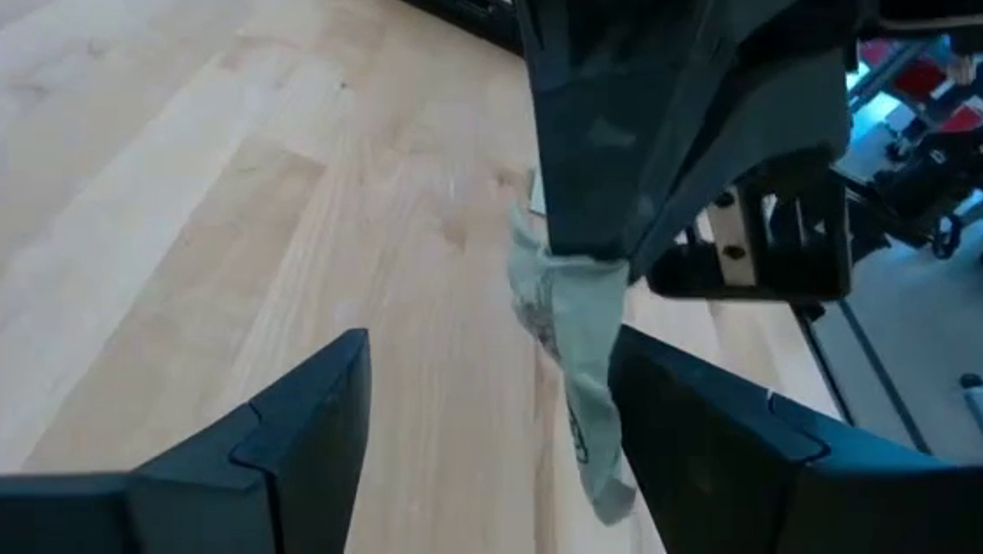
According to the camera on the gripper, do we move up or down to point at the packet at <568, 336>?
Up

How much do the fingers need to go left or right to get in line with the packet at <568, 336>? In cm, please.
1.2 centimeters right

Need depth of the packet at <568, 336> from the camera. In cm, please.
Roughly 9.0 centimeters

